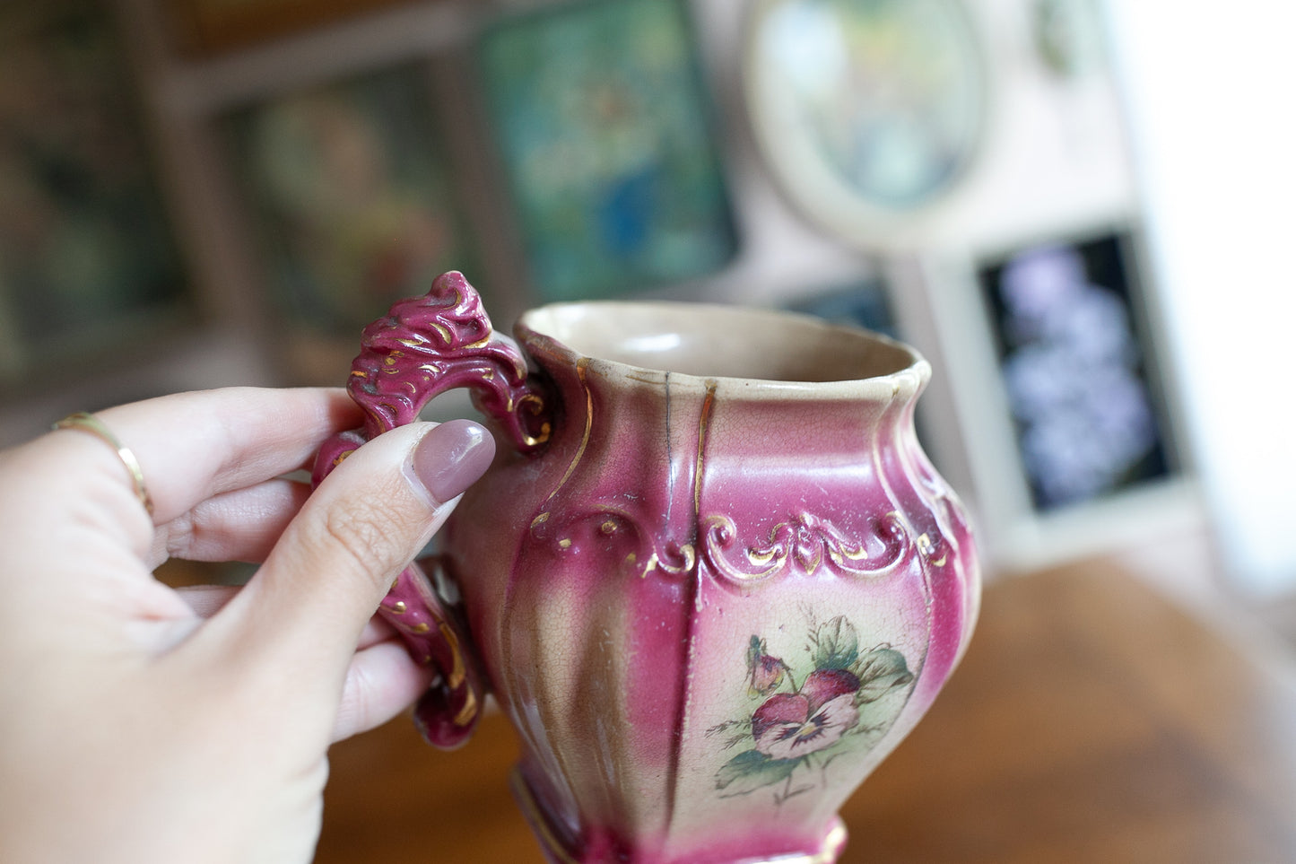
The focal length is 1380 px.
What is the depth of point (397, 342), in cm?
22.2
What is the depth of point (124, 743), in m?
0.195
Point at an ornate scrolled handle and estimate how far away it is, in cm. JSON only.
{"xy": [395, 400], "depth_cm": 22.3}
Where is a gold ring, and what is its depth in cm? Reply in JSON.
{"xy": [113, 442], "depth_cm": 21.3}
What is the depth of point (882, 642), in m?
0.225
